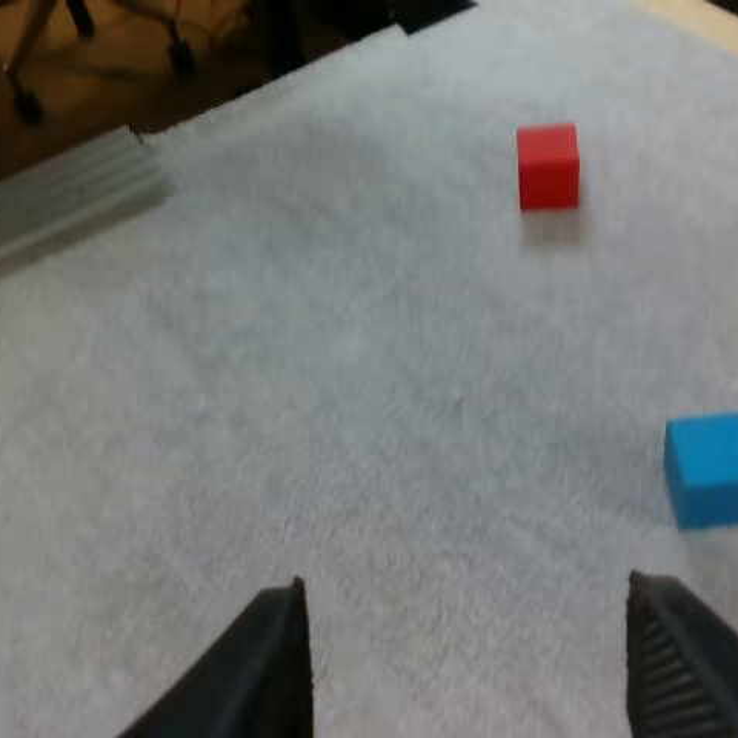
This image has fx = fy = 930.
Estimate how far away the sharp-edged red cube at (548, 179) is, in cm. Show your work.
True span ≈ 5.3 cm
Opposite edges: (547, 127), (550, 208)
Apparent span = √((550 − 547)² + (208 − 127)²) = 81 px
Distance = focal length × true span / apparent span = 930 × 5.3 / 81 = 60.9 cm
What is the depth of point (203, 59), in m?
2.300
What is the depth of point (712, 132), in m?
0.670
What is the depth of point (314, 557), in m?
0.483
